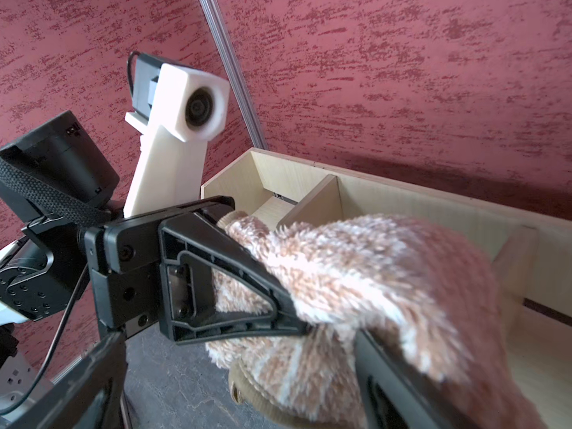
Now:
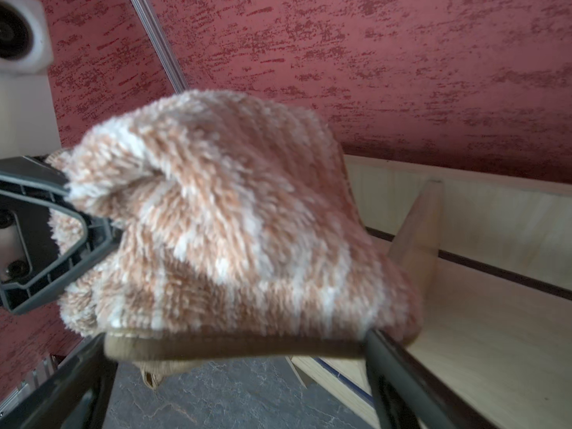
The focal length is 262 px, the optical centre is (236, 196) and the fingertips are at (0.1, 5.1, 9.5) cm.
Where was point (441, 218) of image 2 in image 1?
[531, 265]
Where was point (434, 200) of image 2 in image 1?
[526, 247]
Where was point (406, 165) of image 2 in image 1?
[494, 206]
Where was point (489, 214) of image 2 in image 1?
out of view
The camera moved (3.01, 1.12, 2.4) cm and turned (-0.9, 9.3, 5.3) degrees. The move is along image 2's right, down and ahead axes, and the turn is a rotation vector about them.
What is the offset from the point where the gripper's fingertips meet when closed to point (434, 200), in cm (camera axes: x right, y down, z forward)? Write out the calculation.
In image 1: (526, 247)
Lens distortion: small, but non-square pixels can throw off triangulation
Depth ≈ 21.2 cm
Right of the camera = (x − centre x) × depth ÷ focal length = (434 − 236) × 21.2 ÷ 262 = 16.0 cm
Down from the camera = (y − centre y) × depth ÷ focal length = (200 − 196) × 21.2 ÷ 262 = 0.3 cm
Offset = (right, down, depth) − fingertips = (16.0, 0.3, 21.2) − (0.1, 5.1, 9.5) = (15.9, -4.8, 11.7) cm
Is that point where the fingertips would close? no
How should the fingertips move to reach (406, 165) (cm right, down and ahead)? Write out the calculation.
In image 1: (494, 206)
Lens distortion: small, but non-square pixels can throw off triangulation
Depth ≈ 23.6 cm
Right of the camera ≈ 15.3 cm
Down from the camera ≈ -2.6 cm
Offset = (right, down, depth) − fingertips = (15.3, -2.6, 23.6) − (0.1, 5.1, 9.5) = (15.2, -7.7, 14.1) cm
Is that point where the fingertips would close? no
